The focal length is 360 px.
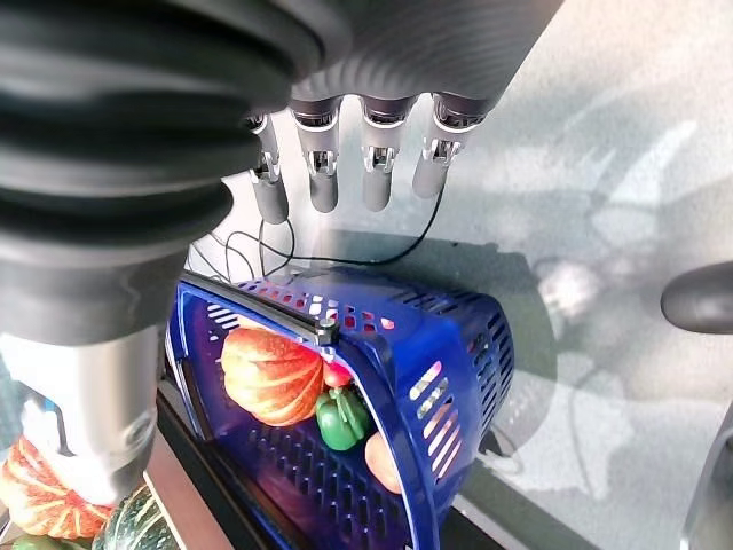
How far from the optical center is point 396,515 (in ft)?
1.432

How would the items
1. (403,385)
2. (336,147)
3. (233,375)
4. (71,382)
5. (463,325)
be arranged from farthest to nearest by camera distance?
(233,375)
(463,325)
(403,385)
(336,147)
(71,382)

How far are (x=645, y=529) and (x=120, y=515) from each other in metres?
0.737

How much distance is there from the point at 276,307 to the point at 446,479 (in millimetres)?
212

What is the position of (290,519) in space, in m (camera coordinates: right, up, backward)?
(-0.075, -0.277, -0.449)

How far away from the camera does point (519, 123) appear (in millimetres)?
488

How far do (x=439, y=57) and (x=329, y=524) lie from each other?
48.7 centimetres

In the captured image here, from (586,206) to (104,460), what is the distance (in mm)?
545

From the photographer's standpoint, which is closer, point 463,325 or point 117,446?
point 117,446

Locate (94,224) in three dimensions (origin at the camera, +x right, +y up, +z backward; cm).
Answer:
(-3.6, 1.0, -5.2)

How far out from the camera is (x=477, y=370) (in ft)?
1.295

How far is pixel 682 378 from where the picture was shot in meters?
0.448

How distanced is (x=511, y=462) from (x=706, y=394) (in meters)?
0.306

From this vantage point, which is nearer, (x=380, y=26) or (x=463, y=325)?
(x=380, y=26)

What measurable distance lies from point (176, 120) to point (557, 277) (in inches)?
21.88

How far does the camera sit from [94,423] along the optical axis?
0.218ft

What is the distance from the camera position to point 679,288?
0.402 metres

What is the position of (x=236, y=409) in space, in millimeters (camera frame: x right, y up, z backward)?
(-197, -198, -624)

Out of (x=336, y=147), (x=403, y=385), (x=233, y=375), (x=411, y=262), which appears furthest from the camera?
(x=411, y=262)

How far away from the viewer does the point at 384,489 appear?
47.0cm

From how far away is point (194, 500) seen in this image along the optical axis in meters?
0.486

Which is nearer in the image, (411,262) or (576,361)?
(576,361)

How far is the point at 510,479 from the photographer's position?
25.66 inches
